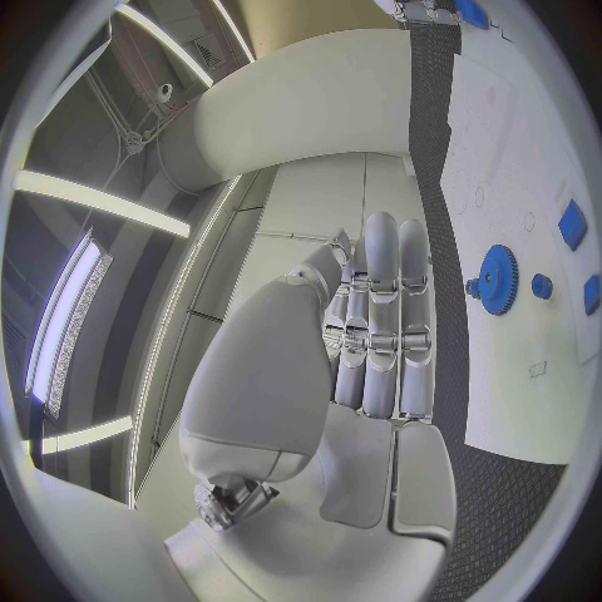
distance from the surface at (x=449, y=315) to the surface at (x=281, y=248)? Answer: Looks like 1102 mm.
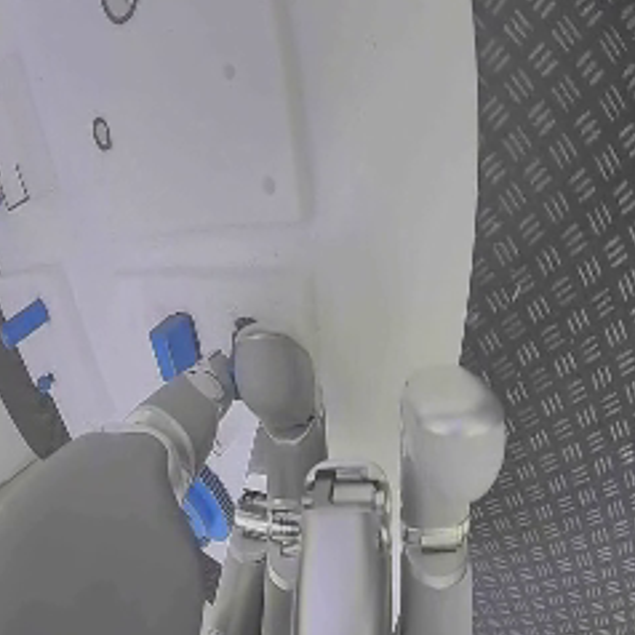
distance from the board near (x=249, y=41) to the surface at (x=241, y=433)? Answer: Looks like 139 mm.
